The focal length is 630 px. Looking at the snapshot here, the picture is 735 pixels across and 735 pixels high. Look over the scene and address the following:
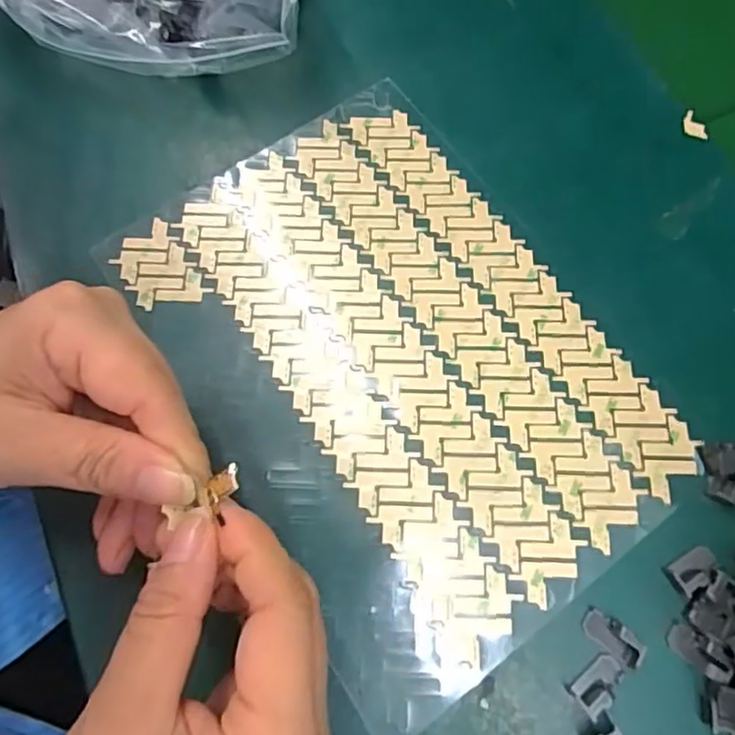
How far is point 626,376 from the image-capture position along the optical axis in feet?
0.916

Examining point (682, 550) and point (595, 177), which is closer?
point (682, 550)

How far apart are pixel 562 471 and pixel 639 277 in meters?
0.099

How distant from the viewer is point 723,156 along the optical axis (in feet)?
1.010

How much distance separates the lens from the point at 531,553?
263 mm

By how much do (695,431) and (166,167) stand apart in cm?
27.8

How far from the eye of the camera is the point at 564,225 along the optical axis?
29.8 centimetres

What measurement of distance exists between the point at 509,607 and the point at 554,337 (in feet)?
0.369

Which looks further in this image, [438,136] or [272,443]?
[438,136]

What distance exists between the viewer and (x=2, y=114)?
32.3cm

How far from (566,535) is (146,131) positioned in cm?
28.0

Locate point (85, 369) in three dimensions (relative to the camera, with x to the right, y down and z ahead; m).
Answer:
(-0.082, -0.001, 0.188)

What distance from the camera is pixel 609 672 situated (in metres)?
0.252

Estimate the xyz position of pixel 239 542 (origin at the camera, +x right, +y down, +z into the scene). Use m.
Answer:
(-0.035, 0.047, 0.185)

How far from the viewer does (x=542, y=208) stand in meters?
0.300

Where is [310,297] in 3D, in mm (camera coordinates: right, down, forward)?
(-26, -35, 294)

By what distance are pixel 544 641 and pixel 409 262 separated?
165mm

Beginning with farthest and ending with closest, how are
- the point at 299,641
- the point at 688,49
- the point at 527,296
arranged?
1. the point at 688,49
2. the point at 527,296
3. the point at 299,641

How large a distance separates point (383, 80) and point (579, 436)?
0.675ft

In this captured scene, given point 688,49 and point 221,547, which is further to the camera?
point 688,49

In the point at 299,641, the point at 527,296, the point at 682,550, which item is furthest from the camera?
the point at 527,296

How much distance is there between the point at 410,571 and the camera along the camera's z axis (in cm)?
26.3

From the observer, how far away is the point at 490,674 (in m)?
0.254
